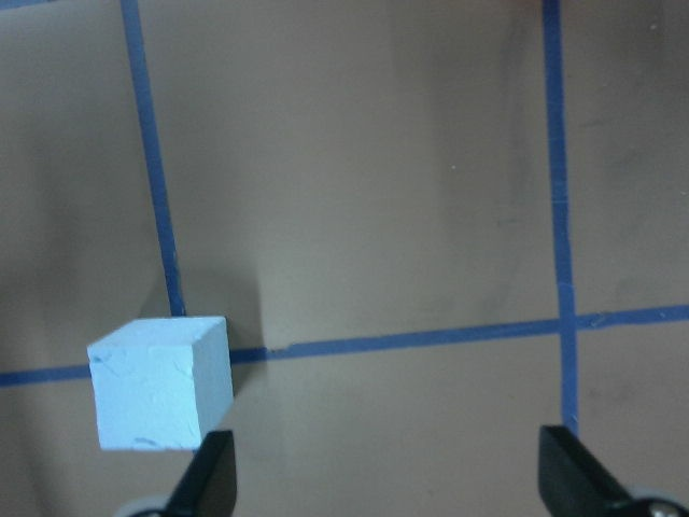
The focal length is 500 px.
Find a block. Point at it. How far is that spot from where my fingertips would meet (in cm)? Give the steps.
Where the fingertips would meet: at (383, 438), depth ~ 16.0 cm
Block: at (162, 377), depth ~ 26.7 cm
Forward = object depth - fingertip depth = 26.7 - 16.0 = 10.7 cm
Right of the fingertips ~ -11.0 cm
Down from the fingertips ~ 0.6 cm
Straight-line distance = sqrt(forward**2 + right**2 + down**2) = sqrt(10.7**2 + (-11.0)**2 + 0.6**2) = 15.4 cm
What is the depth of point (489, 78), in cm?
29.0
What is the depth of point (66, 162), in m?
0.32
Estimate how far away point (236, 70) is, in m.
0.30
